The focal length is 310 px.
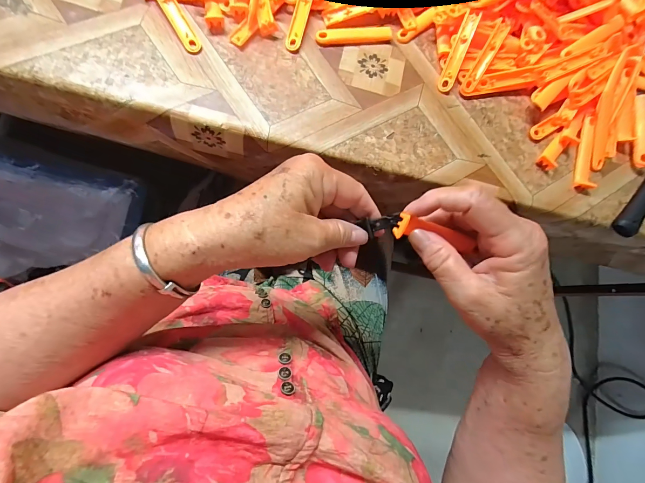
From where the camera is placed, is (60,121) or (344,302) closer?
(60,121)

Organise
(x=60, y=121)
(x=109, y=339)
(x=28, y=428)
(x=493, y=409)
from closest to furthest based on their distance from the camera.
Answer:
(x=28, y=428) → (x=109, y=339) → (x=493, y=409) → (x=60, y=121)

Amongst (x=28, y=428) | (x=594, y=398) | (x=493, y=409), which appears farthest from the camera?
(x=594, y=398)

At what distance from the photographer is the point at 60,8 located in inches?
10.47

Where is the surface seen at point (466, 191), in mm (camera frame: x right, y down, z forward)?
(90, -31, 196)

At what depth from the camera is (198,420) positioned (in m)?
0.16

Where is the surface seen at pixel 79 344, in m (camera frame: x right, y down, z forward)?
(-0.146, 0.062, 0.182)

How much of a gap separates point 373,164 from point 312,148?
58 mm

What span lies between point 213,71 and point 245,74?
0.03 metres

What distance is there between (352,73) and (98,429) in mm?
332

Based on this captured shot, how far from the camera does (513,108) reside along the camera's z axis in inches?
13.23

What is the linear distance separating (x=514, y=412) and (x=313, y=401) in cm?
14.8

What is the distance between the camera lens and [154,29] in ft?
0.91

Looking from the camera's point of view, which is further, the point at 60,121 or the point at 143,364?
the point at 60,121

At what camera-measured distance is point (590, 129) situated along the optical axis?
338 mm

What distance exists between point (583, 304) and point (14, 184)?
6.032ft

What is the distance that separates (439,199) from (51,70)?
1.064ft

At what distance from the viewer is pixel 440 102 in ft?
1.05

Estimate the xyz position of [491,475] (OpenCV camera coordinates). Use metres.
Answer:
(0.134, 0.185, 0.242)

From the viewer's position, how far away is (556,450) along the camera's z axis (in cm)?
22.8

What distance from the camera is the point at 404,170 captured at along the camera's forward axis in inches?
11.68

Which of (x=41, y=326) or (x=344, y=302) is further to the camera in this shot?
(x=344, y=302)

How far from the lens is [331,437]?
0.607 feet
